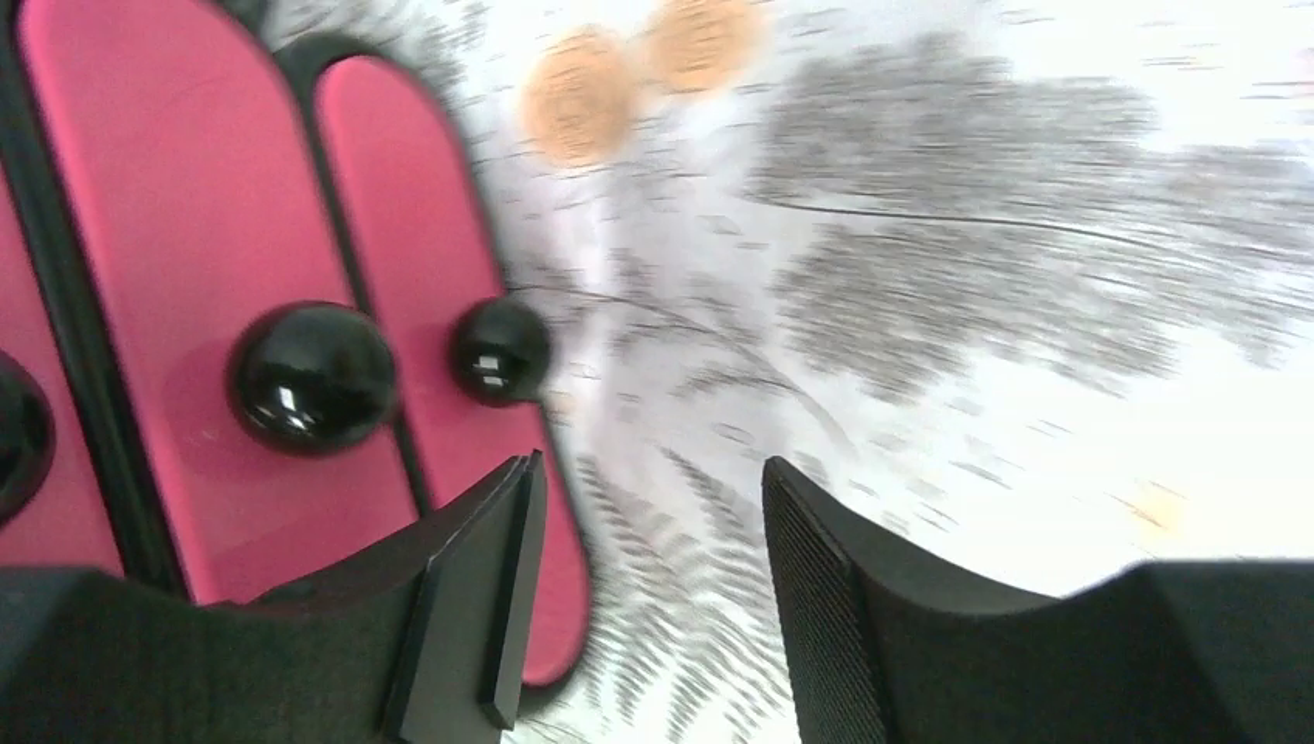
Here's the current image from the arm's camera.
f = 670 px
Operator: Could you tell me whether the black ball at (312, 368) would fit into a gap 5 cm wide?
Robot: Yep
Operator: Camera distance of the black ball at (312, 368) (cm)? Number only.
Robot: 12.0
